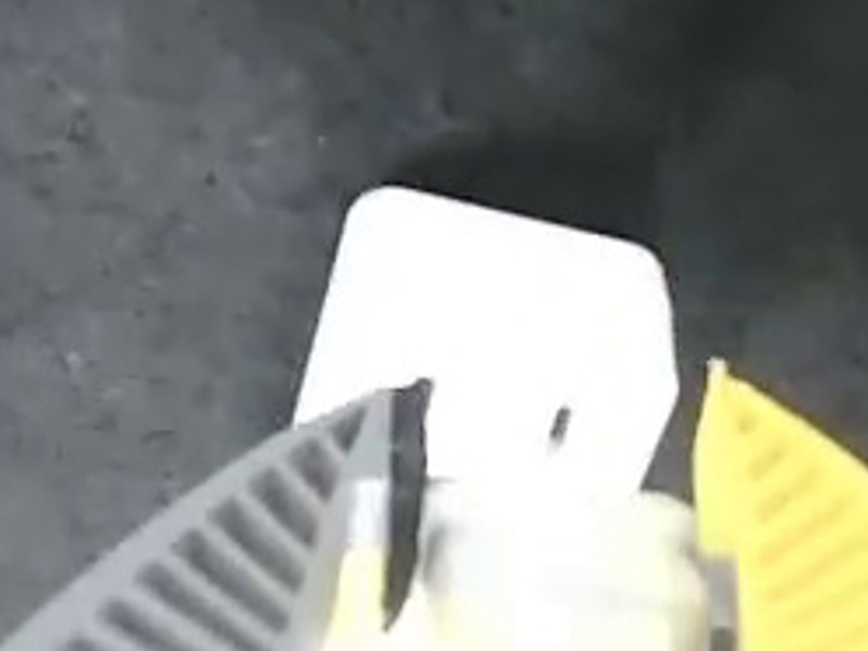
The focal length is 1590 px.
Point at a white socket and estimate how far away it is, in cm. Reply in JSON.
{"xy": [495, 306], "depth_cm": 13.3}
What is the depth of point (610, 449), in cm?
13.0
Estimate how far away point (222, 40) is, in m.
0.14
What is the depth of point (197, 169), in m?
0.14
